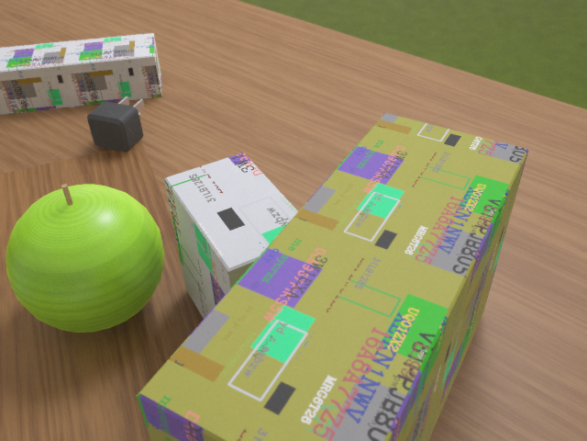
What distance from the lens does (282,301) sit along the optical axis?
0.177 meters

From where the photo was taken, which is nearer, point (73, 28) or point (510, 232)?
point (510, 232)

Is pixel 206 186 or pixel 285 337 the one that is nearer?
pixel 285 337

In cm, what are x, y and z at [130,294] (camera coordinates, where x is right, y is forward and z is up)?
(-7.4, 27.0, -3.4)

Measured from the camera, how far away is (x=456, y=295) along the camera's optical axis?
17.8 centimetres

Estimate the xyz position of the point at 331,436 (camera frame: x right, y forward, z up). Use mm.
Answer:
(9, 144, -52)

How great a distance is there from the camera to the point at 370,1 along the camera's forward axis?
9.096 ft

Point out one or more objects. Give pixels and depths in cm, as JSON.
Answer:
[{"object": "charger", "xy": [116, 125], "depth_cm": 40.4}]

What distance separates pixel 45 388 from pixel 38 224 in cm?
7.6

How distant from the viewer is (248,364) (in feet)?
0.526

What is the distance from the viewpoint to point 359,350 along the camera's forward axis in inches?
6.42

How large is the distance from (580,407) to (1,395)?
25.8 centimetres

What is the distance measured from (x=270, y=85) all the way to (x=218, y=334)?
0.355 m

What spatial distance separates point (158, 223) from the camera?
360 millimetres

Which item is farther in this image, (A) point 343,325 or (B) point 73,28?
(B) point 73,28

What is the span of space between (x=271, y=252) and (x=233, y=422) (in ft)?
0.202

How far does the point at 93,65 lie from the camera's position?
0.454 meters

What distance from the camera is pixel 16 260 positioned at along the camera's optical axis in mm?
261
